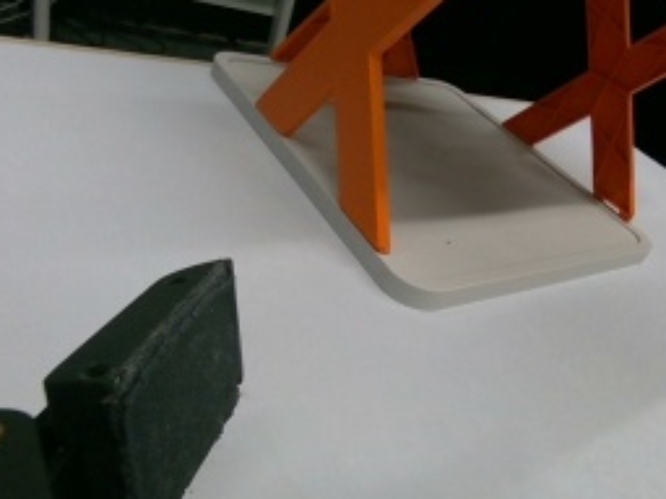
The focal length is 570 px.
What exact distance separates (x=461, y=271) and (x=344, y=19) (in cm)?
13.7

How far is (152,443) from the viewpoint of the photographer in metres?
0.075

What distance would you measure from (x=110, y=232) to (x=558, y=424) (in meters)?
0.205

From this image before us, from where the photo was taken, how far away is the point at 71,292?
8.63 inches

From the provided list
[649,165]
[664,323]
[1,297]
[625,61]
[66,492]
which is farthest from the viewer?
[649,165]

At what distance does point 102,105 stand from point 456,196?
0.212 m

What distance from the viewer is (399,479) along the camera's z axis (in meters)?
0.189

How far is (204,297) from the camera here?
91 millimetres

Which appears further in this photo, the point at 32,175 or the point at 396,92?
the point at 396,92

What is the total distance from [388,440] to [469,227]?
0.161 meters

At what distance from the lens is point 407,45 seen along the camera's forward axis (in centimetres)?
49.0

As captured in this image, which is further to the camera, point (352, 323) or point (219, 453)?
point (352, 323)

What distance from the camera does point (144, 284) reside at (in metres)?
0.232

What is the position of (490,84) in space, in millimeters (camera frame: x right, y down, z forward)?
(471, -495, 1640)

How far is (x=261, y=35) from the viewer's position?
2542 millimetres

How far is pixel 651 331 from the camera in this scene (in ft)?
1.012

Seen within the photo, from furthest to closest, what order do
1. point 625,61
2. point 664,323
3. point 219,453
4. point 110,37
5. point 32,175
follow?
1. point 110,37
2. point 625,61
3. point 664,323
4. point 32,175
5. point 219,453

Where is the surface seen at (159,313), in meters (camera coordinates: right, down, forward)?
(-0.024, 0.009, 0.084)

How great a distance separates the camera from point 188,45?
2.316 m

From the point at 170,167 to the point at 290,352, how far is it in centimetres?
13.3

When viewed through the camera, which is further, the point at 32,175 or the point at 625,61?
the point at 625,61

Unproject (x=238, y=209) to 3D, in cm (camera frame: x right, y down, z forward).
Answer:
(-4.6, -2.0, 29.0)

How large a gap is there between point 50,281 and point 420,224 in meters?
0.177
